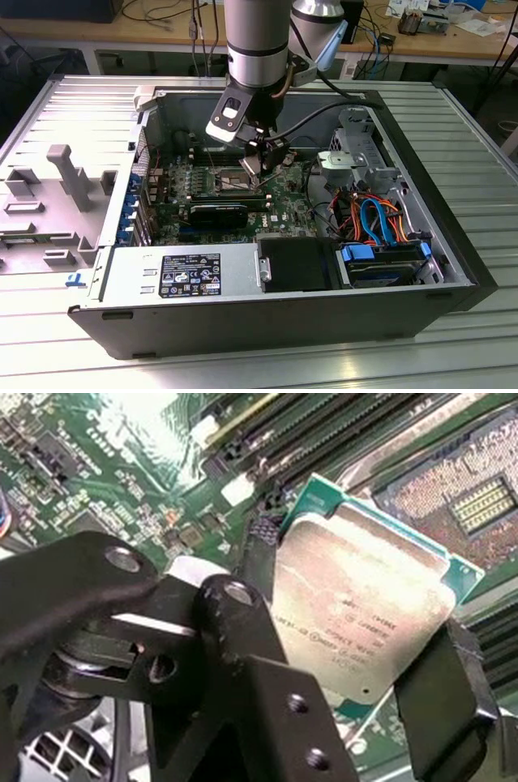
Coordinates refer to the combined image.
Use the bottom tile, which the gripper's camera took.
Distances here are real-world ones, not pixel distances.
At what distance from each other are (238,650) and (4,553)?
18.8 cm

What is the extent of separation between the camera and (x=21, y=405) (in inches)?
8.49

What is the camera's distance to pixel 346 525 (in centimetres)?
15.2

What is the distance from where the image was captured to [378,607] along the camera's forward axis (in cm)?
15.2

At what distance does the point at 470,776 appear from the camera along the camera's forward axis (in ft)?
0.381

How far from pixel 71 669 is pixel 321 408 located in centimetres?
12.7

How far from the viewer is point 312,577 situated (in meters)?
0.152

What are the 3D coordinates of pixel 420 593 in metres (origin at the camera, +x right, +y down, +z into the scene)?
(0.039, 0.002, 0.151)

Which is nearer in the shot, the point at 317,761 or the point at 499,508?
the point at 317,761

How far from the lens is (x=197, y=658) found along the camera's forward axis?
0.392ft

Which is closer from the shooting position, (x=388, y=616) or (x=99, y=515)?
(x=388, y=616)

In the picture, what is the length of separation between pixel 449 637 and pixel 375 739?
0.478ft

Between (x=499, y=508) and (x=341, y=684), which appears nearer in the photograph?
(x=341, y=684)

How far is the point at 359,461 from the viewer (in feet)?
0.700

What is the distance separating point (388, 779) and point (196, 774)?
20.3cm

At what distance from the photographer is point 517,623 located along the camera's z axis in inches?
9.57

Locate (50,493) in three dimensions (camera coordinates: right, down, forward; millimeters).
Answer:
(-72, -32, 232)

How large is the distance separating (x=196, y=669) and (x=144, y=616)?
0.046 ft

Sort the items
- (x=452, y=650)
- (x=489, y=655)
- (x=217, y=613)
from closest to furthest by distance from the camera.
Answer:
1. (x=217, y=613)
2. (x=452, y=650)
3. (x=489, y=655)

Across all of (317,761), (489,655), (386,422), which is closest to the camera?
(317,761)

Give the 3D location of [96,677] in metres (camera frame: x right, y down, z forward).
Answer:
(-0.028, 0.016, 0.113)

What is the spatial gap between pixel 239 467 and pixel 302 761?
0.479ft

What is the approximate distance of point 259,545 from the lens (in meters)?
0.151
